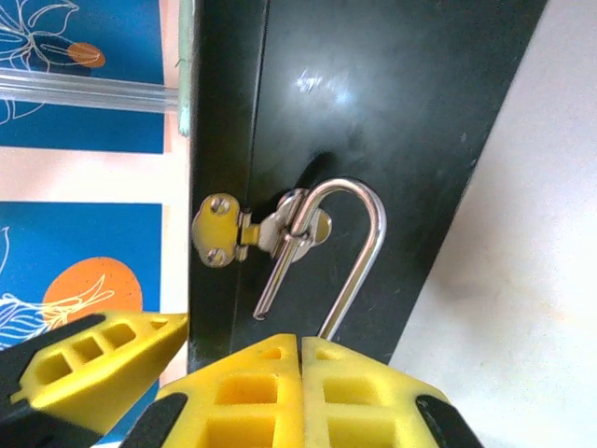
Pixel <278, 89> sits 0.08 m from the camera.
Pixel <325, 355> sits 0.08 m from the camera.
Pixel <273, 364> sits 0.08 m from the camera.
Pixel <532, 373> sits 0.09 m from the camera.
Pixel <146, 254> sits 0.69 m from the camera.
Pixel <548, 186> sits 0.09 m from the camera.
The image puts pixel <373, 337> at a depth of 0.14 m.
The distance of pixel <146, 254> from pixel <278, 89> is about 0.68 m.
